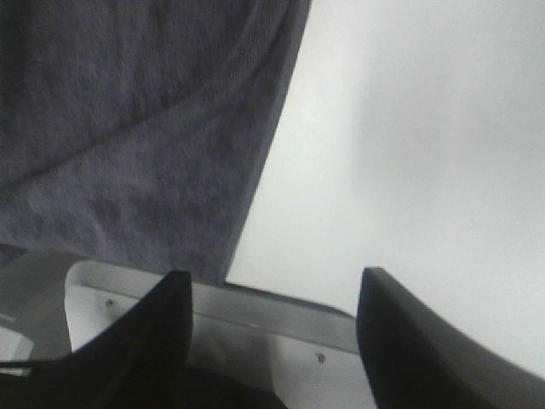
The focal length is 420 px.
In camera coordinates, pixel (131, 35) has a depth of 23 cm.
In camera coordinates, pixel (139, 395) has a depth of 8 cm.
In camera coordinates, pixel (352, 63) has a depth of 21 cm.
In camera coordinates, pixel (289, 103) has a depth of 22 cm.
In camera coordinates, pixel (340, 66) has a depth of 21 cm.
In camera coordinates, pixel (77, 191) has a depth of 28 cm.
